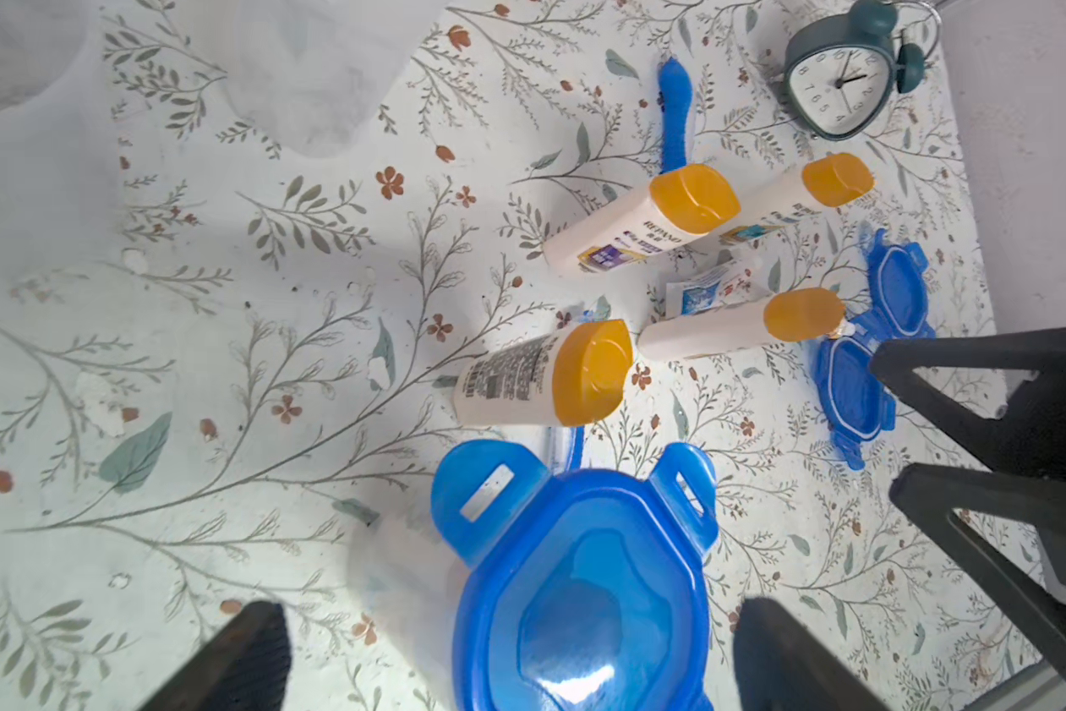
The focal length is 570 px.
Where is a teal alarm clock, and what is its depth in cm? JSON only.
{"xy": [844, 64], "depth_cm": 47.4}
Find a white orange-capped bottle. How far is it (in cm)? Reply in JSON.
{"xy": [557, 381], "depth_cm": 22.6}
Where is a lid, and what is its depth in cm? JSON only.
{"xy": [579, 638], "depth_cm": 15.3}
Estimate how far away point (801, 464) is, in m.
0.437
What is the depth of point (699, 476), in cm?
18.5
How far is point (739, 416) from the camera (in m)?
0.412
